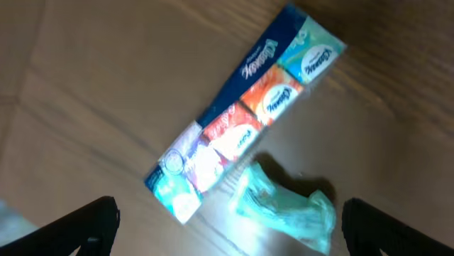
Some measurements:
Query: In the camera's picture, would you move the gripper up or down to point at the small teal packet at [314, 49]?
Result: up
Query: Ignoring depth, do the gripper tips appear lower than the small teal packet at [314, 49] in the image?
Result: yes
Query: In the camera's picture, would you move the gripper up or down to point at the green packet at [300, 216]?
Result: down
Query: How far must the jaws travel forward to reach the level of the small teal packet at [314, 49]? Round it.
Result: about 6 inches
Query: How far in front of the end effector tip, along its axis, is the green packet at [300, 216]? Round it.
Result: about 4 inches
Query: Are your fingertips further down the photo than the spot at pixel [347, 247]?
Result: no
